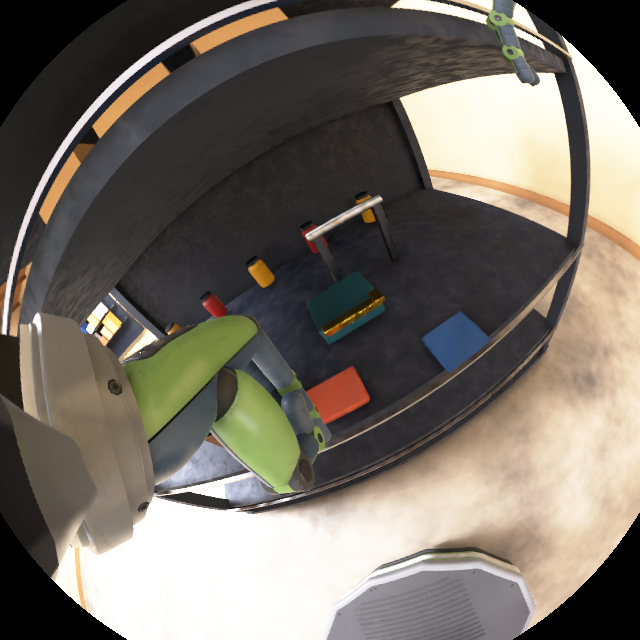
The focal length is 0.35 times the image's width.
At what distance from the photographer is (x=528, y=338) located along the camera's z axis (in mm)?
577

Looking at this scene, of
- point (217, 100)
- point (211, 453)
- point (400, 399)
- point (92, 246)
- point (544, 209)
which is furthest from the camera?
point (544, 209)

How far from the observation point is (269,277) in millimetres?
855

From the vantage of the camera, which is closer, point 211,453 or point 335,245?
point 211,453

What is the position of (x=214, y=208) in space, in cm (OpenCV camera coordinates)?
(-42.1, -44.5, 75.4)

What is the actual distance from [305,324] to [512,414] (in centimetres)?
88.9

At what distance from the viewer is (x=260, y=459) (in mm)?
74

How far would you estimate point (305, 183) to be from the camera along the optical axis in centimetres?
79.7

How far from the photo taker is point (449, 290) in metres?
0.465

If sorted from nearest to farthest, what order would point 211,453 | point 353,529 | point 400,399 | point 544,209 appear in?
point 400,399
point 211,453
point 353,529
point 544,209

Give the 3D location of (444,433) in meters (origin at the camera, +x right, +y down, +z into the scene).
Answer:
(0.468, 0.427, 0.682)

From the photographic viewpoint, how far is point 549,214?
1.036 metres

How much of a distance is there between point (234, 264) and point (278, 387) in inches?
35.02

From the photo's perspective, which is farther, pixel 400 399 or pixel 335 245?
pixel 335 245

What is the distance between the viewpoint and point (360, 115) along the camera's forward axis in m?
0.653

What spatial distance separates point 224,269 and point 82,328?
4.285 metres

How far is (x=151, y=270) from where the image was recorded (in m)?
0.802

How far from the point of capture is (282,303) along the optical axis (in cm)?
76.9

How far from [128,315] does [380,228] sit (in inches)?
169.91

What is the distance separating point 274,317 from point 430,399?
1.957 feet

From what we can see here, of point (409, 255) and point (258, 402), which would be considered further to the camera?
point (409, 255)

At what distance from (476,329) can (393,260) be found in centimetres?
33.7

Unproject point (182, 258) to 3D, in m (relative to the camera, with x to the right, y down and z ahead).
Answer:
(-0.597, -0.267, 0.826)
